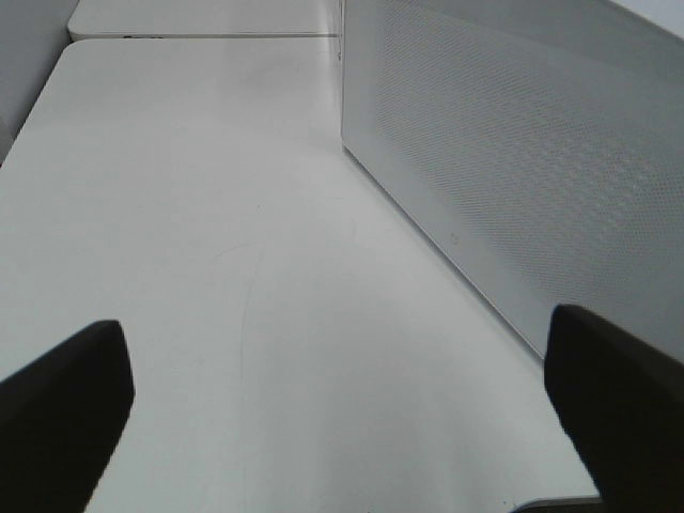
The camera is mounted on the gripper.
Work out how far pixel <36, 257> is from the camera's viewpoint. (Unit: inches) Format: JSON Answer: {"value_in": 16.8}
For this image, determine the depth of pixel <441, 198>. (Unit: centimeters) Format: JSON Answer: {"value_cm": 40.4}
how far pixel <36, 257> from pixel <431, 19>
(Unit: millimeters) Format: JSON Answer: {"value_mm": 350}
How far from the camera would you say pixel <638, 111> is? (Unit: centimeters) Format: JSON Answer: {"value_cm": 24.0}
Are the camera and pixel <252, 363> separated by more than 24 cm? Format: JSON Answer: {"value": true}
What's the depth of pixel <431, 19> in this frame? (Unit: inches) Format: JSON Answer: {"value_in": 13.3}
